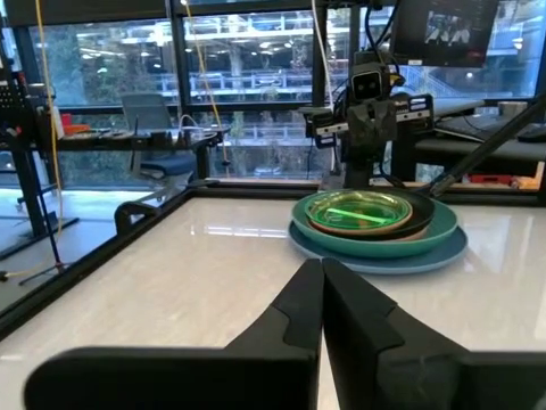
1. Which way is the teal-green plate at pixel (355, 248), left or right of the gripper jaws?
right
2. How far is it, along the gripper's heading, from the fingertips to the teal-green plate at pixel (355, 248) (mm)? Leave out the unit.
333
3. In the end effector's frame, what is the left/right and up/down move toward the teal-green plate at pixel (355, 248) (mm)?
80 to the right; 154 down
